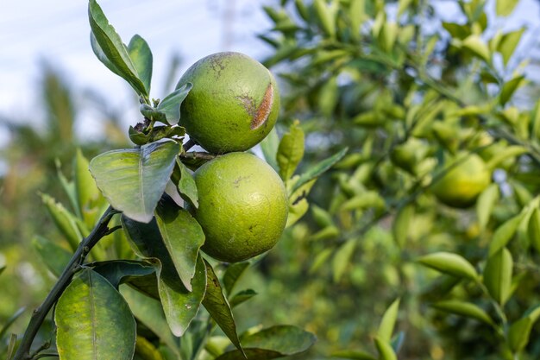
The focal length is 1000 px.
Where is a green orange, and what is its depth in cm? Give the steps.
Pixel: (240, 206)
Endpoints: (236, 153), (242, 260)
Apparent size = √((242 - 236)² + (260 - 153)²) = 107 px
Real size ≈ 6.5 cm
Depth = focal length × real size / apparent size = 1000 × 6.5 / 107 = 60.7 cm
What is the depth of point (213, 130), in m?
0.621
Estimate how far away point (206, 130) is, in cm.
62.2
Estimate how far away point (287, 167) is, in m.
0.740
